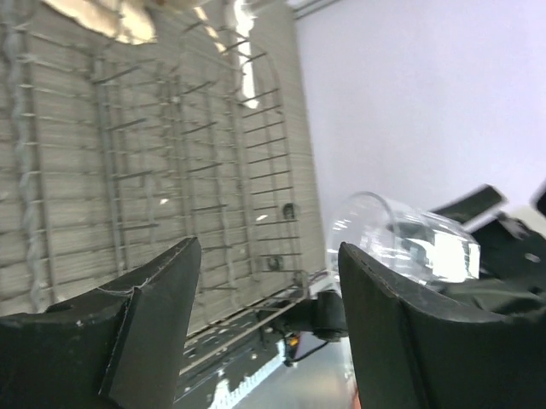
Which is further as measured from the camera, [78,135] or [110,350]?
[78,135]

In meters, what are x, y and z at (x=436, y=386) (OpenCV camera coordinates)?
(0.032, 0.036, 0.065)

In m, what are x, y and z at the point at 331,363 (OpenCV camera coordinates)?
(0.146, 0.395, 0.832)

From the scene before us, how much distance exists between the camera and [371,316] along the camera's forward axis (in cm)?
9.8

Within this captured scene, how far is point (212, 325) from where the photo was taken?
506 mm

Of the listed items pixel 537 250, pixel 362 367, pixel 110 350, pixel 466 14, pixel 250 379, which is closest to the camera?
pixel 110 350

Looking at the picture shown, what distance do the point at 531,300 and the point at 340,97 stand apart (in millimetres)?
746

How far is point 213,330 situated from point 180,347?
16.48 inches

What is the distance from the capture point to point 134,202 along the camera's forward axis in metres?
0.42

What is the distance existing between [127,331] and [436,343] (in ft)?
0.21

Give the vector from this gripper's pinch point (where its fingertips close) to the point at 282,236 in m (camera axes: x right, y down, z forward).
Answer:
(0.023, 0.048, 0.560)

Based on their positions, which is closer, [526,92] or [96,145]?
[96,145]

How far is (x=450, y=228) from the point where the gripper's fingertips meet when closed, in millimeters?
169

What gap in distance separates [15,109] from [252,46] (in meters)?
0.49

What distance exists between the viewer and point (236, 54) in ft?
2.09

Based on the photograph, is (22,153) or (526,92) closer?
(22,153)

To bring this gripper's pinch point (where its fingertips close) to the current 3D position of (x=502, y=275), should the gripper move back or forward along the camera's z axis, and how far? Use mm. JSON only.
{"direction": "forward", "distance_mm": 139}

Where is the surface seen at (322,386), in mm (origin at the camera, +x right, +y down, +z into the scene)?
(115, 424, 777)

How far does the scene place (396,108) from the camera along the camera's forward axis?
827mm

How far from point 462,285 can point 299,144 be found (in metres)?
0.64

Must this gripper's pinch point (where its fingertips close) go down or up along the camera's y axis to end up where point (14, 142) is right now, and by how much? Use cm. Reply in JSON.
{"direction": "up", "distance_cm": 7.8}

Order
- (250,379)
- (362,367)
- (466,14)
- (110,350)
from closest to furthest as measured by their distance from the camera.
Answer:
1. (110,350)
2. (362,367)
3. (250,379)
4. (466,14)

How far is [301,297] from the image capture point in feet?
2.20

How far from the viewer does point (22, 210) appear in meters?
0.32

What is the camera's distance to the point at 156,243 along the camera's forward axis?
44.1 cm

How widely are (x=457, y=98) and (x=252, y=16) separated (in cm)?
49.2

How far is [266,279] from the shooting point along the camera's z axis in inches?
25.27
